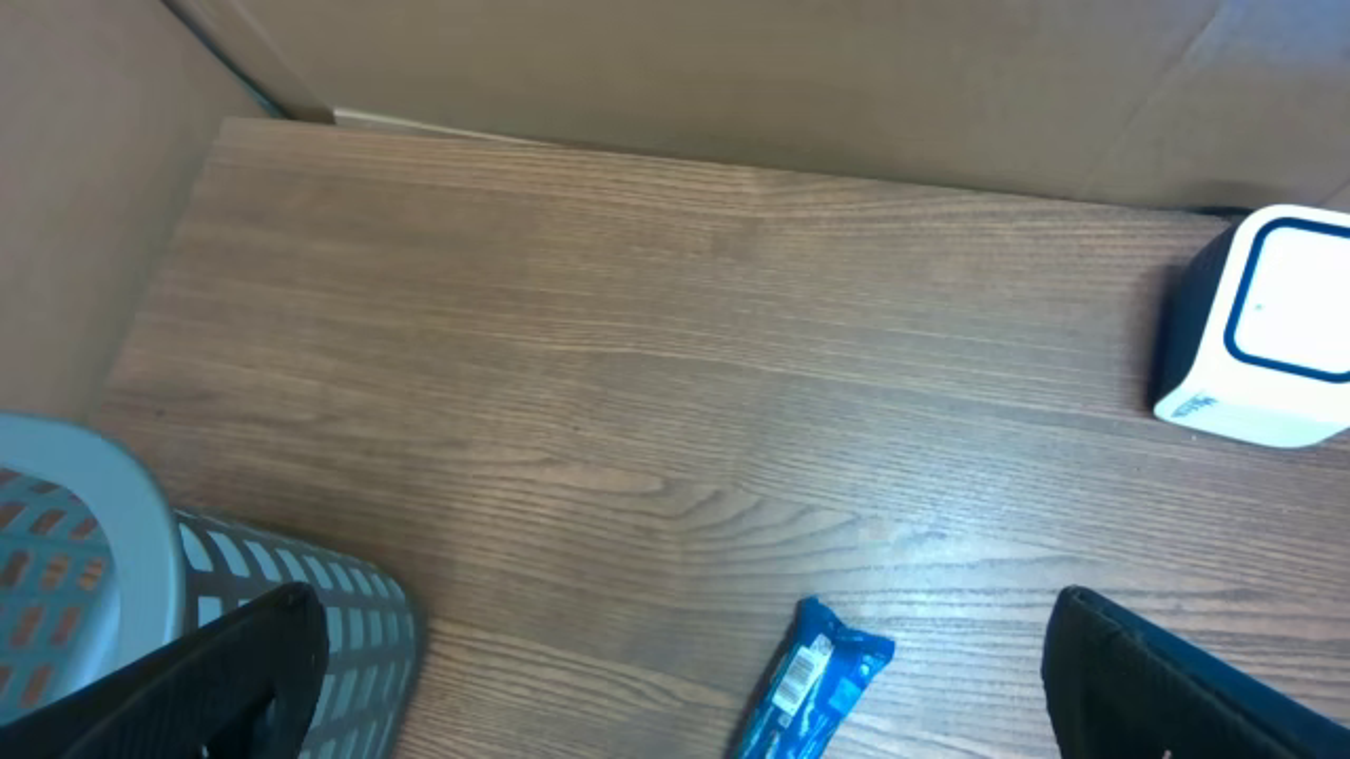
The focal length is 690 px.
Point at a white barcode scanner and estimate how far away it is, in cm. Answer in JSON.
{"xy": [1254, 370], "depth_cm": 38.8}
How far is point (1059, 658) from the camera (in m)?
0.087
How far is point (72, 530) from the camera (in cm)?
36.0
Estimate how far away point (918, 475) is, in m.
0.458
